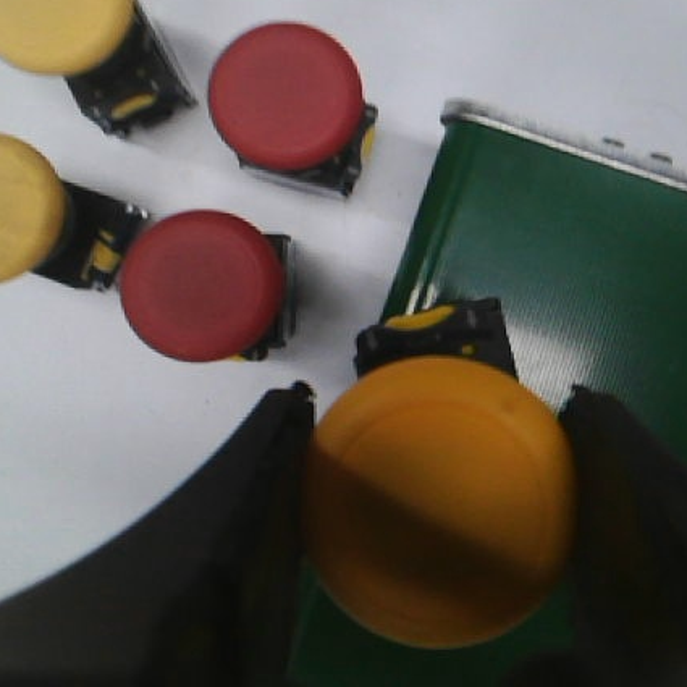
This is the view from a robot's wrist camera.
(1) Planning a pinch grasp on the red button located at <201, 278>: how wide is it, in millimeters? Digits only.
Solution: 39
(2) Compute the depth of the red button located at <201, 278> in camera coordinates. Give it in millimeters. Digits only.
Solution: 192
